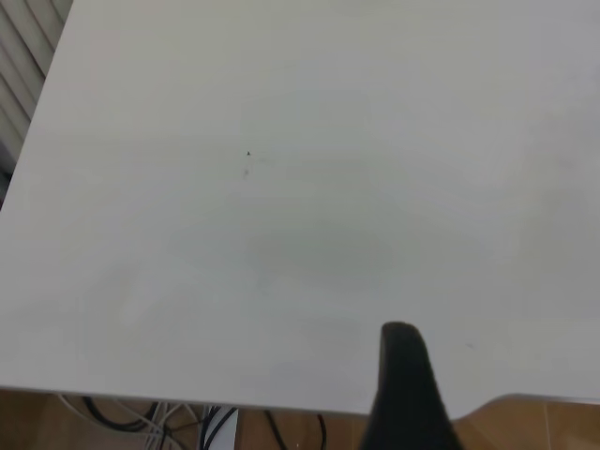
### Is the point at column 19, row 341 more distant from the camera than 0.68 m? Reply YES or NO.
NO

### What's the distance from my viewpoint to the point at column 518, row 76?
around 0.599 m

### Tell me the distance from the viewpoint to the point at column 439, row 350.
around 0.473 m

### which one is more distant the point at column 357, row 275 or the point at column 16, row 89
the point at column 16, row 89

